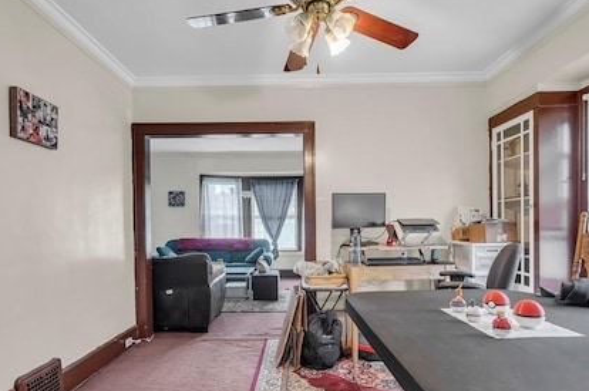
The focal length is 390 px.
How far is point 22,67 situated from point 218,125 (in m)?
1.74

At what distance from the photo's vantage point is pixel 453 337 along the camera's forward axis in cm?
115

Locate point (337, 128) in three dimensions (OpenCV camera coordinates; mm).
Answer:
(431, -643, 3926)

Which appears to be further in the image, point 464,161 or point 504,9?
point 464,161

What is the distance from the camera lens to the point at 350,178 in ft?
12.8

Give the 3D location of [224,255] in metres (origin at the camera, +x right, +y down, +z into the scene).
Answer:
(-1.27, 1.10, 7.09)

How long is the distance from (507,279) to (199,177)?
6.54 meters

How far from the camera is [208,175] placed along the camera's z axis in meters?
8.15

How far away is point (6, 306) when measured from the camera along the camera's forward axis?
2.17 metres

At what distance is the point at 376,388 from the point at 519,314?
1556 millimetres

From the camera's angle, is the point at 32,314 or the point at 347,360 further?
the point at 347,360

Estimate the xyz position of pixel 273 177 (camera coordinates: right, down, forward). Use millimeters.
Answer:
(-420, -357, 8265)

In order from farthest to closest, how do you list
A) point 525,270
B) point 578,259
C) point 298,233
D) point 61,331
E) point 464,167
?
1. point 298,233
2. point 464,167
3. point 525,270
4. point 61,331
5. point 578,259

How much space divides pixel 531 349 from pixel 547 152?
248 cm

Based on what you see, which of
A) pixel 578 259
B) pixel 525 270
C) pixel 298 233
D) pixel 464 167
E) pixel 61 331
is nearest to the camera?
pixel 578 259

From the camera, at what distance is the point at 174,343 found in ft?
12.1

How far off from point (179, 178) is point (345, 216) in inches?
201

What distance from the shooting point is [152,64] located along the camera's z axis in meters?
3.68

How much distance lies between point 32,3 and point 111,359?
2645mm

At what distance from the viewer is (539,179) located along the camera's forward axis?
301 centimetres

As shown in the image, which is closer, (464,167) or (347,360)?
(347,360)

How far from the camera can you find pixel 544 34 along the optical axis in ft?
9.55

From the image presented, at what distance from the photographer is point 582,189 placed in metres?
2.94
